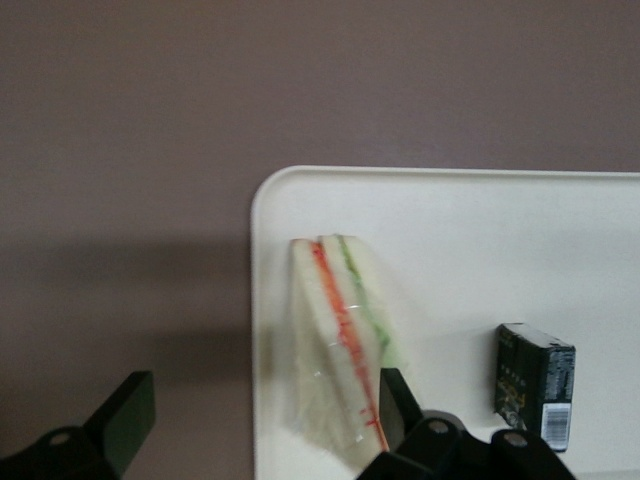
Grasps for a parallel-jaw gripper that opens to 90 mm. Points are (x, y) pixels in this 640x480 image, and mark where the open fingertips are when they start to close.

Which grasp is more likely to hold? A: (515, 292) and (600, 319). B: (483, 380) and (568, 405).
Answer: B

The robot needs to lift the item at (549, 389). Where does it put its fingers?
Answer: [[504, 427], [554, 326]]

